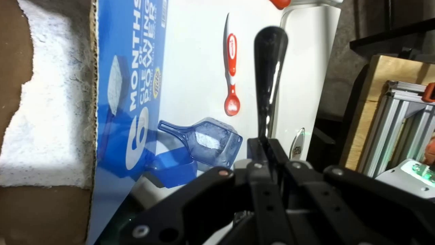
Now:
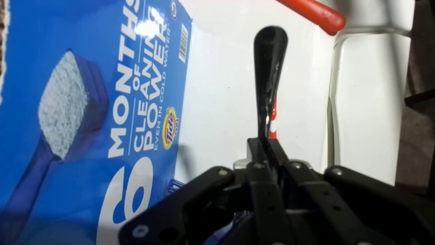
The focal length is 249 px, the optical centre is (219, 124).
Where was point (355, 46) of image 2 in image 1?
[298, 18]
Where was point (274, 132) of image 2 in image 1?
[233, 85]
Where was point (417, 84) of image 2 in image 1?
[362, 29]
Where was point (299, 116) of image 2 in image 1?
[253, 73]
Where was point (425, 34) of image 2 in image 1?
out of view
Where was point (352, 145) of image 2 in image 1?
[288, 94]
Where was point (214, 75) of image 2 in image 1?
[189, 38]
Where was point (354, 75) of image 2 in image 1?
[295, 41]
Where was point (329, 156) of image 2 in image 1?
hidden
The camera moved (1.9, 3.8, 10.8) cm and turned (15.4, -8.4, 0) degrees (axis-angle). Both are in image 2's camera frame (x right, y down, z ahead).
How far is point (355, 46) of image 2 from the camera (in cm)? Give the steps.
Match in image 1: (298, 18)
Lens distortion: small
With the camera's turn undone = (298, 18) rotated by (-15.4, 8.4, 0) degrees = (333, 87)
Disparity in y = 87 - 46 = 41 px
Pixels from centre = 87 - 124 = -37 px
Depth = (focal length * move down - pixels from centre * move ahead) / disparity = (249 * 3.8 - (-37) * 10.8) / 41 = (946.2 - (-399.6)) / 41 = 1345.8 / 41 = 32.8 cm
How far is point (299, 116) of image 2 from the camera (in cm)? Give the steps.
Match in image 1: (253, 73)
Lens distortion: small
With the camera's turn undone = (253, 73) rotated by (-15.4, 8.4, 0) degrees = (290, 140)
Disparity in y = 140 - 116 = 24 px
Pixels from centre = 140 - 124 = 16 px
Depth = (focal length * move down - pixels from centre * move ahead) / disparity = (249 * 3.8 - 16 * 10.8) / 24 = (946.2 - 172.8) / 24 = 773.4 / 24 = 32.2 cm
